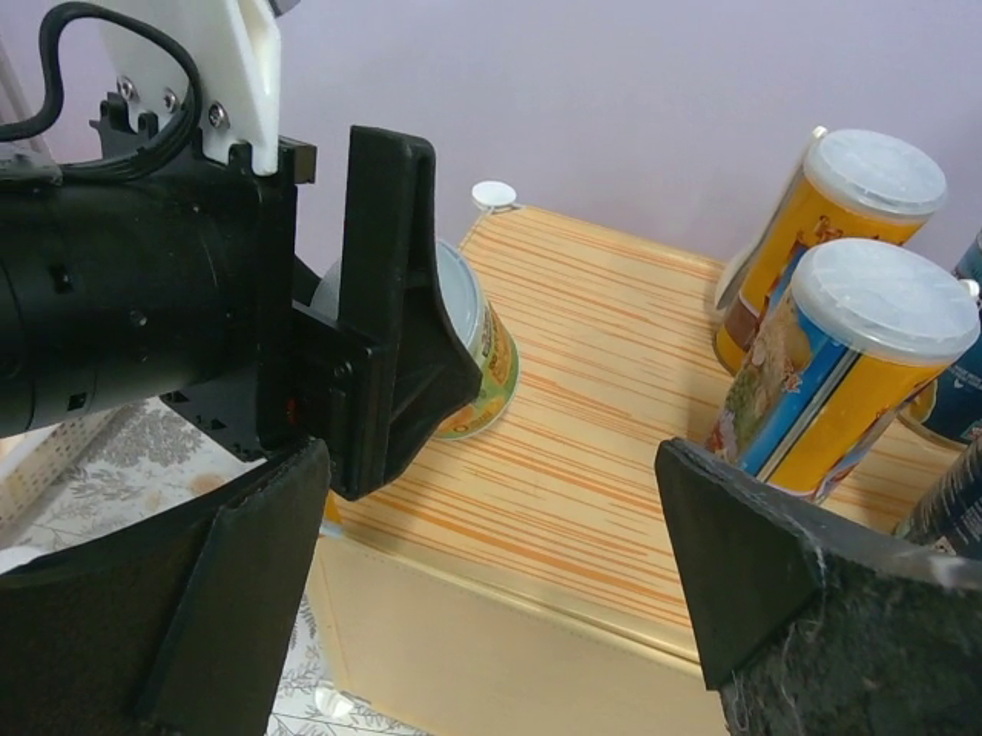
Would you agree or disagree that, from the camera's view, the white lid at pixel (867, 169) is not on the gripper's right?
disagree
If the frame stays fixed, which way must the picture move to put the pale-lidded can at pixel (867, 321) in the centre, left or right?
left
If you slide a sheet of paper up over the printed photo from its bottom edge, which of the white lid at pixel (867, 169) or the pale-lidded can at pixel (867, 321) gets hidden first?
the pale-lidded can
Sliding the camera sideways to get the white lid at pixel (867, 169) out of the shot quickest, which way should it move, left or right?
left
